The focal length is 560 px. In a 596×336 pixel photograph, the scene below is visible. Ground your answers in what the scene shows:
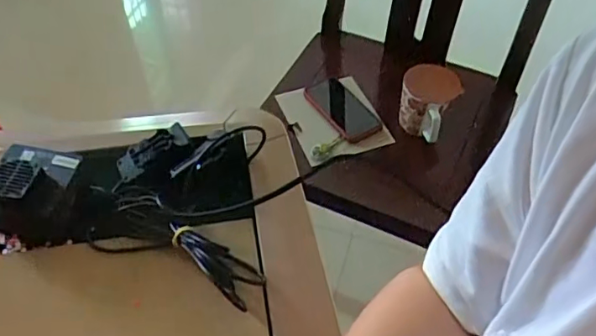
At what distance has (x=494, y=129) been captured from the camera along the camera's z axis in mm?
1205

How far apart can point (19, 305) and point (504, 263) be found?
40.2 cm

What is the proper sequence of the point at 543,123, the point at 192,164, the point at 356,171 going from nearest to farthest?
the point at 543,123
the point at 192,164
the point at 356,171

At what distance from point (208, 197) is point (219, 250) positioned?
0.280ft

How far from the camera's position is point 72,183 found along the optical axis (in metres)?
0.527

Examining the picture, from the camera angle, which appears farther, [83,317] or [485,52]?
[485,52]

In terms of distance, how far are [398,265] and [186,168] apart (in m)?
1.012

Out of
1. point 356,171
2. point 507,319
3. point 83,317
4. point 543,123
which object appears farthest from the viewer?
point 356,171

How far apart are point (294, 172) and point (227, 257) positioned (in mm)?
185

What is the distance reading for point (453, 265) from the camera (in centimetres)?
37.7

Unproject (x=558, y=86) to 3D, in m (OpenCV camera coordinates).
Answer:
(0.136, -0.043, 0.292)

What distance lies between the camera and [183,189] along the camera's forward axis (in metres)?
0.536

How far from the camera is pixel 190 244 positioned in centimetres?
48.1

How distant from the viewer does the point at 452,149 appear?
46.00 inches

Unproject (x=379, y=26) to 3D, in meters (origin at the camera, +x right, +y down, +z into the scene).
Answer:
(0.199, -0.343, 1.361)

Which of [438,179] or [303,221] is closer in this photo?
[303,221]

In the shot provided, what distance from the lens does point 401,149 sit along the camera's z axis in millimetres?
1077

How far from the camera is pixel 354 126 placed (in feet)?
3.361

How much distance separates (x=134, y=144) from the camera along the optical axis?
0.578 meters

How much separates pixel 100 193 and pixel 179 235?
0.097 m

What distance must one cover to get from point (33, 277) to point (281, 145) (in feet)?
0.897

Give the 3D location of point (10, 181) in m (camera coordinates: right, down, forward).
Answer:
(-0.255, 0.012, 0.497)

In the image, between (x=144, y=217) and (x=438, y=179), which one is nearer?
(x=144, y=217)
